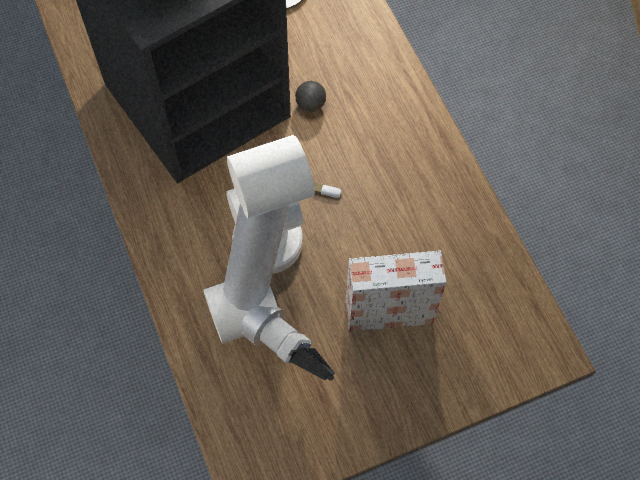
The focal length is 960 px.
1. What's the camera depth reading for the ball at (310, 96), in meters?
Looking through the camera, the ball at (310, 96) is about 2.02 metres away.
2. What's the camera depth reading for the box at (394, 290), in meters?
Looking through the camera, the box at (394, 290) is about 1.69 metres away.
3. What's the camera depth reading for pixel (144, 331), in meters?
Looking through the camera, pixel (144, 331) is about 2.72 metres away.
